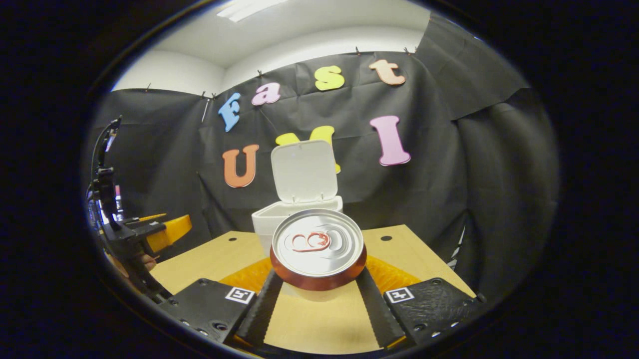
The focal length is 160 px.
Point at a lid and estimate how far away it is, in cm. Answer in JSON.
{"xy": [302, 160], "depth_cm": 46.7}
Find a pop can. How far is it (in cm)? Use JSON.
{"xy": [318, 248], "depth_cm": 9.5}
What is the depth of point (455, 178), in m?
0.637
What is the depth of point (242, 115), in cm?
95.6
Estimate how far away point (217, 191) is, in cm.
97.2
